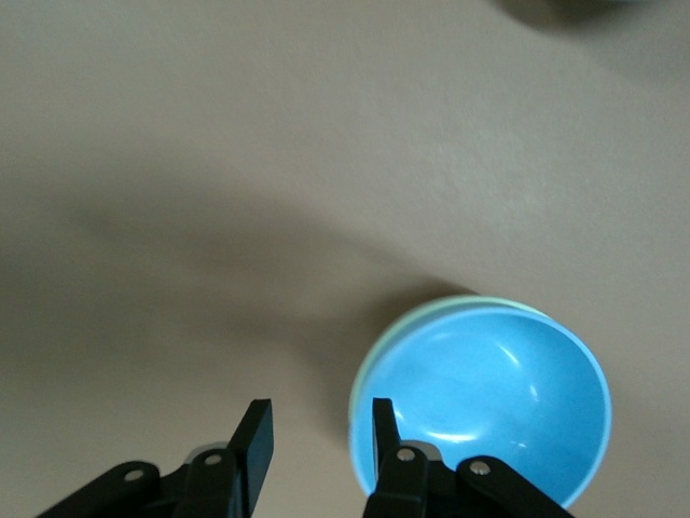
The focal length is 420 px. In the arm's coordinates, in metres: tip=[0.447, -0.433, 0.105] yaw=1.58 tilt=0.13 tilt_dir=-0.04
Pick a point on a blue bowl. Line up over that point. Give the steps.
Blue bowl: pixel (485, 393)
Going straight down, the gripper lands at: (333, 322)
Offset right in the image ≈ 0.096 m
Offset up in the image ≈ -0.041 m
Image right, in the arm's axes = (cos(yaw), sin(yaw)) = (cos(1.58), sin(1.58)) = (-0.009, 1.000)
Image up, in the arm's axes = (-sin(yaw), cos(yaw)) = (-1.000, -0.009)
Move = offset right × image right + offset up × image up = 0.096 × (-0.009, 1.000) + (-0.041) × (-1.000, -0.009) = (0.040, 0.096) m
New position = tip + move = (0.447, -0.433) + (0.040, 0.096) = (0.487, -0.337) m
Length of the move = √(0.040² + 0.096²) = 0.104 m
Lined up to begin with (within 0.02 m)? 0.104 ≥ 0.02, so no
